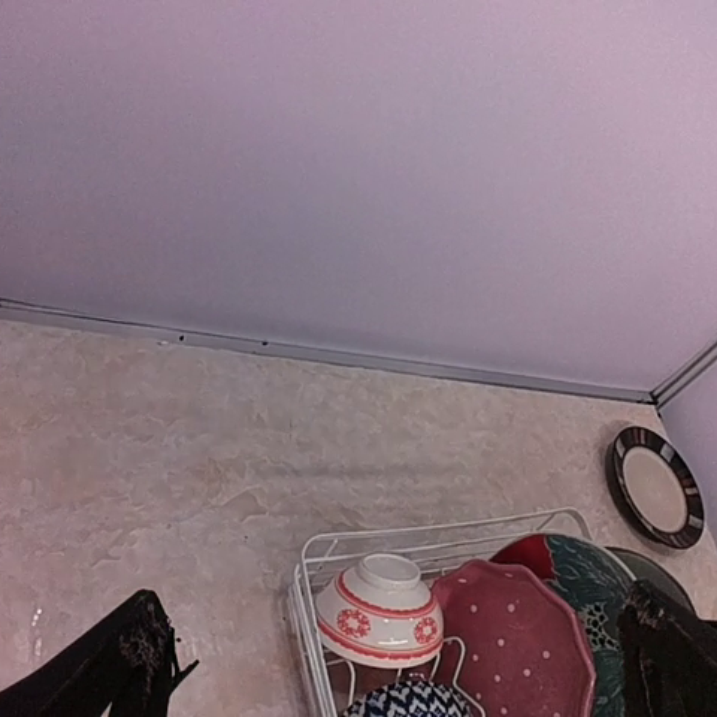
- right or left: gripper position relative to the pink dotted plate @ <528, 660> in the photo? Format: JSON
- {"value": "left"}
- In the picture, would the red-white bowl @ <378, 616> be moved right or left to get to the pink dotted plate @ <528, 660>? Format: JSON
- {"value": "right"}
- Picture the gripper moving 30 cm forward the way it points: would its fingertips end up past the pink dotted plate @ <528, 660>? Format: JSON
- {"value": true}
